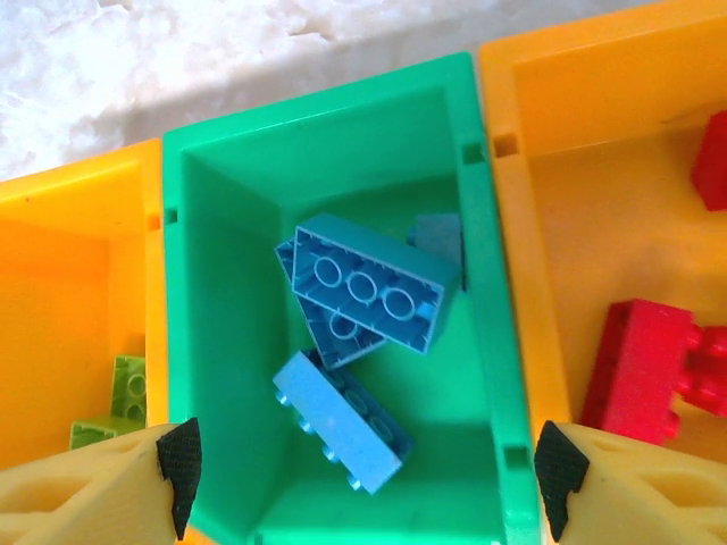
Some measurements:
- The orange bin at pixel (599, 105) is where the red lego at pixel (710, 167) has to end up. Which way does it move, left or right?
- left
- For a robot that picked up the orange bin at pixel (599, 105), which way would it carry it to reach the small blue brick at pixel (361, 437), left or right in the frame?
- left
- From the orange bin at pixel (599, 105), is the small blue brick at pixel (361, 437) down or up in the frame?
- down
